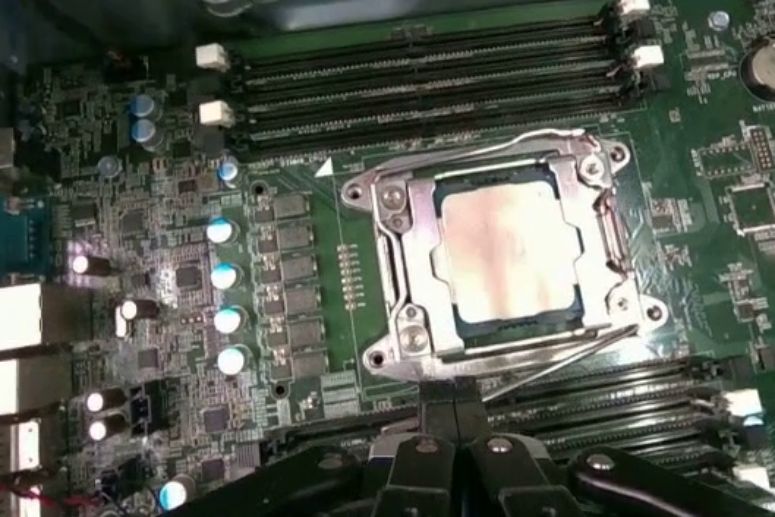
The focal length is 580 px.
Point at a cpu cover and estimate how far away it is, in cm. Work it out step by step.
Pixel: (396, 249)
Endpoints: (476, 148), (520, 369)
Size in the image = sqrt((520 - 476)**2 + (369 - 148)**2) = 225 px
Real size ~ 7.5 cm
Distance = focal length * real size / size in the image = 580 * 7.5 / 225 = 19.3 cm
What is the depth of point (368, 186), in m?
0.200
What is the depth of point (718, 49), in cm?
21.9
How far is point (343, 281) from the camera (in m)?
0.194
